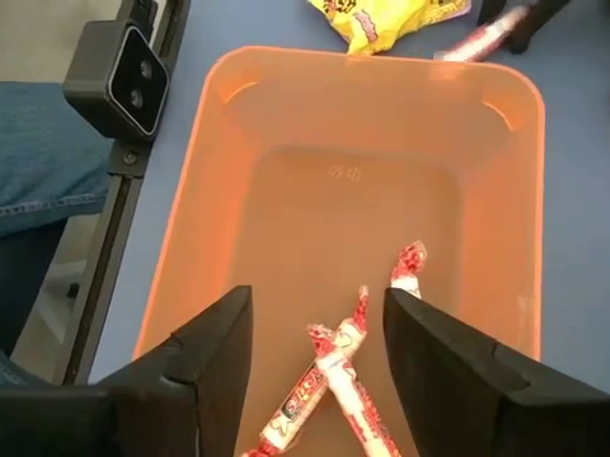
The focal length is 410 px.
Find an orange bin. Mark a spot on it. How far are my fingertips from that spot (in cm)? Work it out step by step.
Where the fingertips would meet: at (325, 300), depth ≈ 10.9 cm
Orange bin: at (369, 191), depth ≈ 21.1 cm
Ahead = object depth − fingertip depth = 21.1 − 10.9 = 10.2 cm
Right of the fingertips ≈ 3.2 cm
Down from the fingertips ≈ -3.9 cm
Total distance = √(ahead² + right² + down²) = √(10.2² + 3.2² + (-3.9)²) = 11.4 cm
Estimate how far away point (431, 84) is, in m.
0.16
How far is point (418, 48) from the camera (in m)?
0.23
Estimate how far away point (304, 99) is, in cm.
18.7
